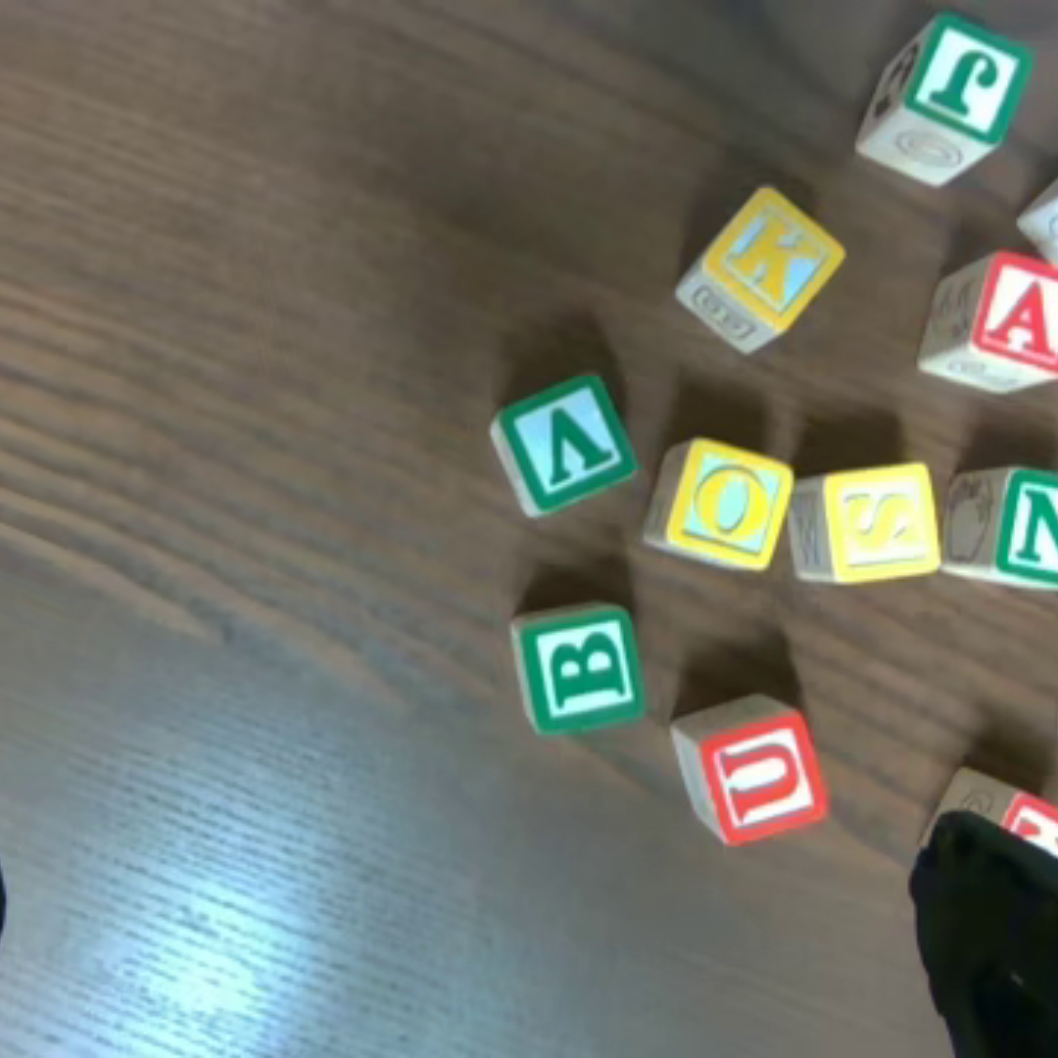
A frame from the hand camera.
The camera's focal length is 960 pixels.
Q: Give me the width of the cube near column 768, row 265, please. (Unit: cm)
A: 3.8 cm or so.
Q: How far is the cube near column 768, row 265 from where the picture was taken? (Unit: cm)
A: Its depth is about 26.1 cm.
